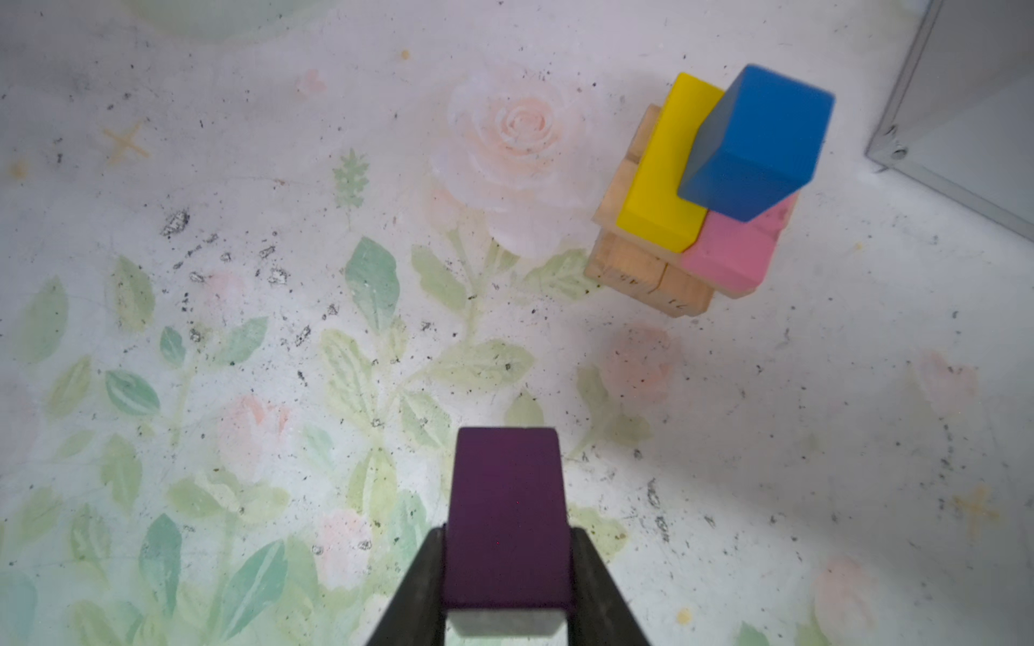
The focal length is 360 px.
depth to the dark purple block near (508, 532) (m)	0.087
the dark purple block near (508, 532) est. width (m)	0.029
